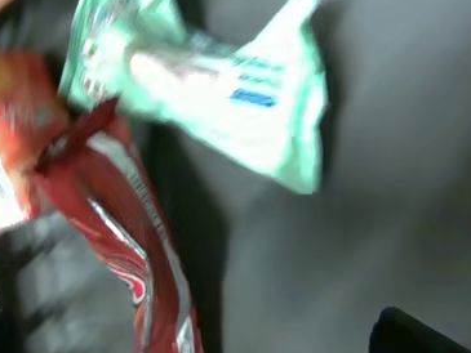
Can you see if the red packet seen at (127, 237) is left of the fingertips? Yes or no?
yes
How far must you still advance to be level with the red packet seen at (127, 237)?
68 millimetres
